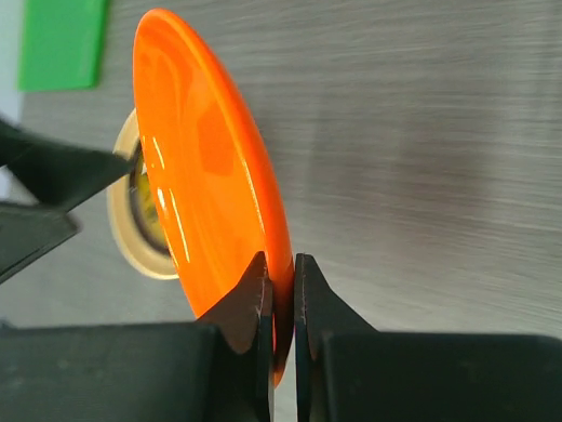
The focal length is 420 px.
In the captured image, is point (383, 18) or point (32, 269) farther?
point (32, 269)

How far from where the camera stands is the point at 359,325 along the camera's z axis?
0.272 ft

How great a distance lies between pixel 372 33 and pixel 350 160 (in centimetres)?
10.3

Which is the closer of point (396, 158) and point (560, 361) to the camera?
point (560, 361)

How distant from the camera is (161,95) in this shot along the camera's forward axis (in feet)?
0.638

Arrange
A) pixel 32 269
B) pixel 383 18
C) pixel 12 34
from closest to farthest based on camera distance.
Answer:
pixel 383 18 → pixel 32 269 → pixel 12 34

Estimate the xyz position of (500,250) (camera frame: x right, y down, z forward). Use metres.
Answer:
(0.143, 0.026, 0.270)

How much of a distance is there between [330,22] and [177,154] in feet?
0.714

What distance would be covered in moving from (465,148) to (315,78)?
142 mm

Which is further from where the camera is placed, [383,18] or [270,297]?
[383,18]

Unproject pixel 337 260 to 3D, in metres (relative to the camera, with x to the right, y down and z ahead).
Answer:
(0.046, 0.040, 0.339)

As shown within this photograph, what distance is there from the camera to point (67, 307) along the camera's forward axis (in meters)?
0.570

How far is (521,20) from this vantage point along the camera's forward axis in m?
0.270

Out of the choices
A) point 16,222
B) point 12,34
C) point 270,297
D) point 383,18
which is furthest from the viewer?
point 12,34

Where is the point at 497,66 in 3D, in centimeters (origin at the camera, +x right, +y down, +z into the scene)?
(14.6, -9.7, 27.7)

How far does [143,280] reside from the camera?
48.0 cm

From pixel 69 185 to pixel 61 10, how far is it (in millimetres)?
448

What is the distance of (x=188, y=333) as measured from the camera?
1.63 inches

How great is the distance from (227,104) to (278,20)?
31.5 cm

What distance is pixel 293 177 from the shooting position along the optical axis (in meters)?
0.369

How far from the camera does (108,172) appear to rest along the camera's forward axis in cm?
30.2

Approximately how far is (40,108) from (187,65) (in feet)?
1.952

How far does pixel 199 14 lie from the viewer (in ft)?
1.489
